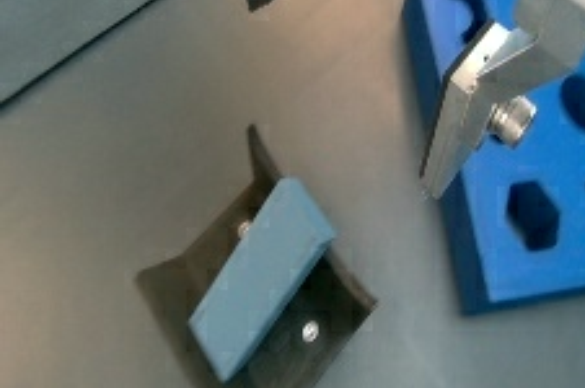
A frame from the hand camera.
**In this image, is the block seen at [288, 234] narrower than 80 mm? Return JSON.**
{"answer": true}

